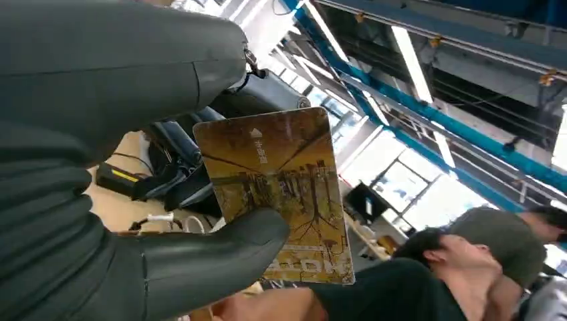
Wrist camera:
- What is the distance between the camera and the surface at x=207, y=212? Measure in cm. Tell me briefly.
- 80.3cm, roughly.
